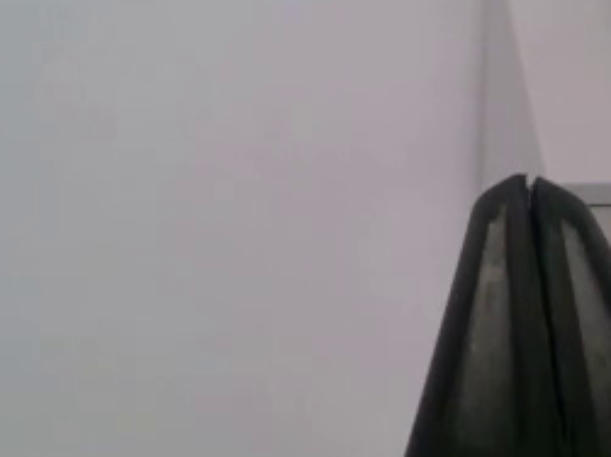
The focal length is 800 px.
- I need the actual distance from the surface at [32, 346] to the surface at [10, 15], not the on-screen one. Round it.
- Straight line: 0.34m.
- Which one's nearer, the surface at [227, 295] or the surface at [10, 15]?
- the surface at [10, 15]
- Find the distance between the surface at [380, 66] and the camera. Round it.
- That's 0.60m.
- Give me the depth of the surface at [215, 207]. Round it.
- 0.70m or so.
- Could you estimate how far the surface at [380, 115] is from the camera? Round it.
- About 0.62m.
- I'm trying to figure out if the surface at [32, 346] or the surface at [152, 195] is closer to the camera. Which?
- It's the surface at [152, 195].
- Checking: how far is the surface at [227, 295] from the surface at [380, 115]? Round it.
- Looks like 0.24m.
